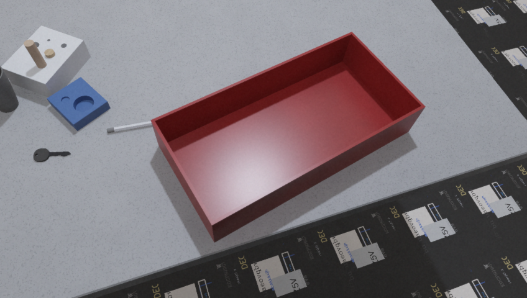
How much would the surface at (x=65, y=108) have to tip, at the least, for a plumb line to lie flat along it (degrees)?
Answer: 90°
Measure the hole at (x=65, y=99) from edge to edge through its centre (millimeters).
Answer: 13 millimeters
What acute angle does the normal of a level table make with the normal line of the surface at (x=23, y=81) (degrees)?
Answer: 90°
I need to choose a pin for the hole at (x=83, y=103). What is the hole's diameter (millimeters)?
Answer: 31 millimeters
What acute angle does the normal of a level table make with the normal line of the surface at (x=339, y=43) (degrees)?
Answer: 89°
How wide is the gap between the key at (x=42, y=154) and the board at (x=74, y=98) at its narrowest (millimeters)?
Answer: 38 millimeters
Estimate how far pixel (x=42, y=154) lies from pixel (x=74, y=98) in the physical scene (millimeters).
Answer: 99 millimeters
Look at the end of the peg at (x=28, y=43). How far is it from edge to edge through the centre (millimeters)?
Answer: 14 millimeters
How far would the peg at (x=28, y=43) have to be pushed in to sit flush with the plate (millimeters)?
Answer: 48 millimeters
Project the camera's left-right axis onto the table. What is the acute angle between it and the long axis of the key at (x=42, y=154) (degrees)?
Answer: 5°
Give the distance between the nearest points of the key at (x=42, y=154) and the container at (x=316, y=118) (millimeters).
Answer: 128 millimeters
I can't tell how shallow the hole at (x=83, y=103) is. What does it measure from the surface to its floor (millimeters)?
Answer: 11 millimeters
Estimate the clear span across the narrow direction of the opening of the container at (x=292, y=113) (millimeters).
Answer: 168 millimeters
